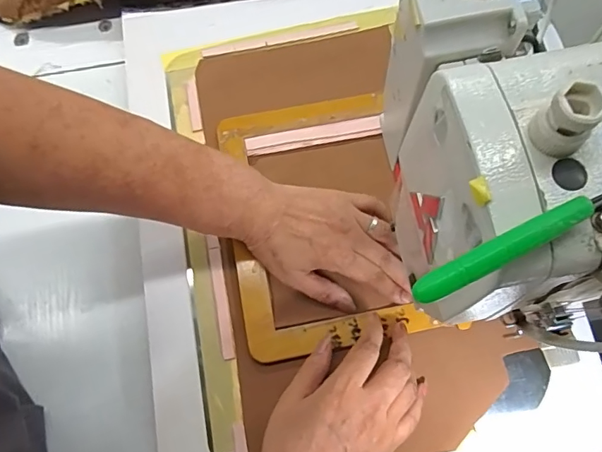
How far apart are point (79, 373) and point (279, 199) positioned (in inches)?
9.60

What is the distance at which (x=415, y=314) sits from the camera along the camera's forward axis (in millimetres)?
387

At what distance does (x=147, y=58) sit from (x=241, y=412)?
39.3 centimetres

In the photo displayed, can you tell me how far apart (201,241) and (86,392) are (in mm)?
168

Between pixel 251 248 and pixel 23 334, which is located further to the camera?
pixel 23 334

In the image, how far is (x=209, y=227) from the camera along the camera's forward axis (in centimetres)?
37.0

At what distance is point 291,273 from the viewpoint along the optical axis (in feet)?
1.263

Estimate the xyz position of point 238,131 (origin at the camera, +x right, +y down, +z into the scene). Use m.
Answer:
(-0.060, -0.092, 0.457)

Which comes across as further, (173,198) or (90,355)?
(90,355)

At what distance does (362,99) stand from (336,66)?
0.061 m

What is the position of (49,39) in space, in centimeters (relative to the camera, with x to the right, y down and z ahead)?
(-28.1, -20.7, 54.9)

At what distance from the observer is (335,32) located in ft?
1.623

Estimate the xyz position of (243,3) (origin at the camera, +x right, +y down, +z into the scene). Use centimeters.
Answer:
(-6.2, -24.2, 51.9)

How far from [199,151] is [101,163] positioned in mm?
72

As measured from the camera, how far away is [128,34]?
0.539 metres

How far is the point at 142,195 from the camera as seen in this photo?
1.107ft

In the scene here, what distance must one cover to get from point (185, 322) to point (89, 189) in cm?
15.5

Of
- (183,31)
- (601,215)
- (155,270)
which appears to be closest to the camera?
(601,215)

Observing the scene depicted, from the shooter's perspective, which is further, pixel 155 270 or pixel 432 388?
pixel 155 270

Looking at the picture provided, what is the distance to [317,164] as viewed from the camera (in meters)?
0.452

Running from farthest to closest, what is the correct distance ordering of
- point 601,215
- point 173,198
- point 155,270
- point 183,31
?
1. point 183,31
2. point 155,270
3. point 173,198
4. point 601,215

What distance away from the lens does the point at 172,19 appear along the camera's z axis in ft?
1.721

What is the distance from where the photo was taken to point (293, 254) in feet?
1.236
